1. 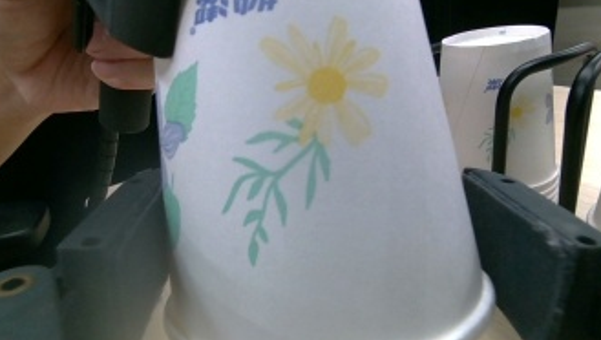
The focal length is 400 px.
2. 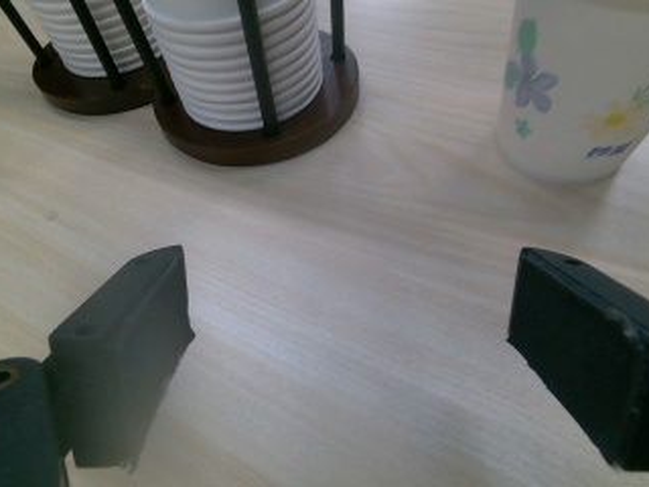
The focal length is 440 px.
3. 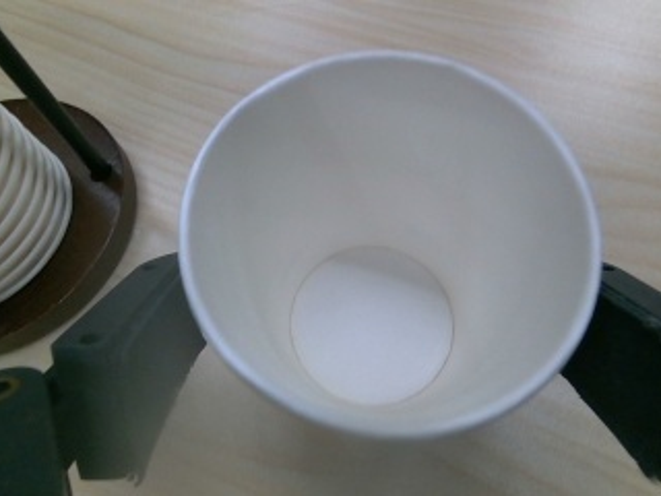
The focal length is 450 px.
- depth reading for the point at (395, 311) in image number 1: 2.5 in
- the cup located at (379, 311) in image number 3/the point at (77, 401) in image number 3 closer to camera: the point at (77, 401) in image number 3
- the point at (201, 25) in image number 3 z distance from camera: 8.4 in
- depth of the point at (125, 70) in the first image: 6.4 in
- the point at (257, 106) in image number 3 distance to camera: 3.7 in
